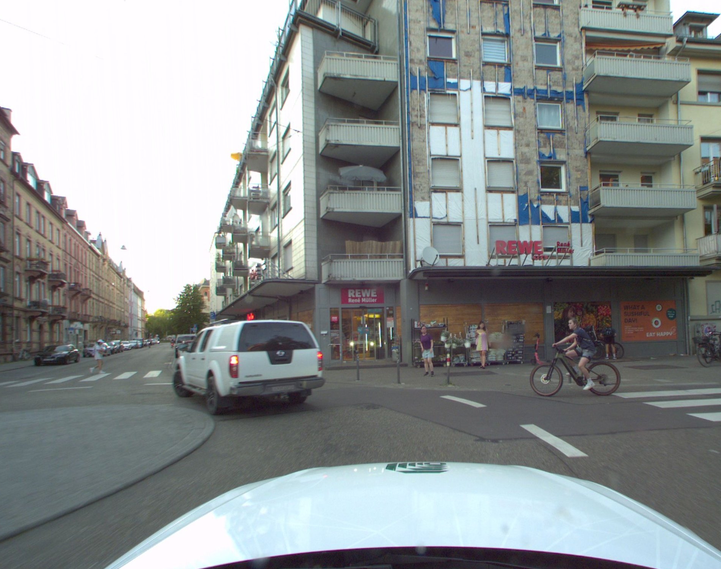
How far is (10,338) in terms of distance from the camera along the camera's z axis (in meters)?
33.6

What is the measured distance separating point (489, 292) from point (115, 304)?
3612 inches

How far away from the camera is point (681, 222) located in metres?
15.2

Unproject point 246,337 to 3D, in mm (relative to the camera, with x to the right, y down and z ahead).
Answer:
(-1932, 949, 6761)

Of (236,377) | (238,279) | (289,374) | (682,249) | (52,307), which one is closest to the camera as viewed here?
(236,377)

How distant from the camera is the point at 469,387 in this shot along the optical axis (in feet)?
29.0

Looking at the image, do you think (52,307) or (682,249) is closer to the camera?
(682,249)

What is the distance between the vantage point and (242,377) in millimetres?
6456

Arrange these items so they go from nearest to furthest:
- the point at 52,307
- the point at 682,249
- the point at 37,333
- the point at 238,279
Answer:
the point at 682,249 < the point at 238,279 < the point at 37,333 < the point at 52,307

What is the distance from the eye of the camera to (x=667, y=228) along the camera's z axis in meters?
15.6

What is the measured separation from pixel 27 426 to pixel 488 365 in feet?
39.7

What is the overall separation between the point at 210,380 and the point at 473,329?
9.36m

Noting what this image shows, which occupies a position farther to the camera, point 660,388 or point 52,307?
point 52,307

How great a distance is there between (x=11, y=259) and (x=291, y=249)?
29.7 m

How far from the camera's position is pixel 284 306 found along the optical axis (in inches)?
817

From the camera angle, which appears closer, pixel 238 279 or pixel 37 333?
pixel 238 279

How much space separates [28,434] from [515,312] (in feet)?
47.1

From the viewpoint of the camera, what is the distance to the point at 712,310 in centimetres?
1469

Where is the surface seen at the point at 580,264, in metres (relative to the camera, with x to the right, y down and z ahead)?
(9.57, -0.89, 15.00)

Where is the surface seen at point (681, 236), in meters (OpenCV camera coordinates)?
(14.57, -2.21, 15.12)

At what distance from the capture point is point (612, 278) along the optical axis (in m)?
14.8

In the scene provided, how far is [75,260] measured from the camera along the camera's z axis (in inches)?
2153

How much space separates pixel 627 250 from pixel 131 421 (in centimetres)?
1971
